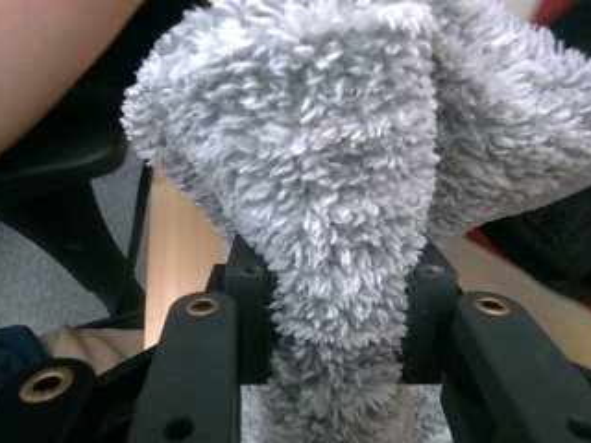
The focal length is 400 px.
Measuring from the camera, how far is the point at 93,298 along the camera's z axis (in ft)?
3.498

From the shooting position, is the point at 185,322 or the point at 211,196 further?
the point at 211,196

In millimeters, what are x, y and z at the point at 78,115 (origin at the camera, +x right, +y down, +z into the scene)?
(-159, -78, 290)

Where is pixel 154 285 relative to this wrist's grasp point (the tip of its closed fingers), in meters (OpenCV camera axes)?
(-0.125, 0.044, 0.218)

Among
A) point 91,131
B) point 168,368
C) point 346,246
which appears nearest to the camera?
point 168,368

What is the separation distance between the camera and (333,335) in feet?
0.265

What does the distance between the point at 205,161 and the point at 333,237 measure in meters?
0.030

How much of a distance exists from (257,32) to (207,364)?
0.056 meters

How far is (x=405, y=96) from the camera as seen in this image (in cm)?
7.3

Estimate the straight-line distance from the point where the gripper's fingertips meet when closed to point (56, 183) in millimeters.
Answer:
240

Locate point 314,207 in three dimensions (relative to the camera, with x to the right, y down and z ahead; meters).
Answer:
(0.004, -0.003, 0.077)

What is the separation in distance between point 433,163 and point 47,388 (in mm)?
76

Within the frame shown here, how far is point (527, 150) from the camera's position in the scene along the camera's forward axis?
0.085 metres

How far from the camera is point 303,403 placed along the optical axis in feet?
0.283

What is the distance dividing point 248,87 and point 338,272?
1.53 inches

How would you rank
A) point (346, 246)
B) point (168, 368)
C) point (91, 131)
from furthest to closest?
point (91, 131) > point (346, 246) > point (168, 368)

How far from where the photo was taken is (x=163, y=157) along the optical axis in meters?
0.089

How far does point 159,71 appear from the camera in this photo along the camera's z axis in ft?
0.256

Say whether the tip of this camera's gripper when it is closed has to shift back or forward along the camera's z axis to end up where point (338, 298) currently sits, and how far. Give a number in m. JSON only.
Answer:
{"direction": "back", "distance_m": 0.033}

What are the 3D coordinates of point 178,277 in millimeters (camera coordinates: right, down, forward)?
(-97, 47, 330)

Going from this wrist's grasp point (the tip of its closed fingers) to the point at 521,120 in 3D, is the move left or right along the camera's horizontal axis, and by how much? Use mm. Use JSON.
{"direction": "right", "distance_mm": 39}

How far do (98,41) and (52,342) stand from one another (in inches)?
8.81

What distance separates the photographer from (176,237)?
350 mm

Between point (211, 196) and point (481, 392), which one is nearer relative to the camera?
point (481, 392)

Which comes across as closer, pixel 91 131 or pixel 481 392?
pixel 481 392

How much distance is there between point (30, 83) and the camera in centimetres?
23.7
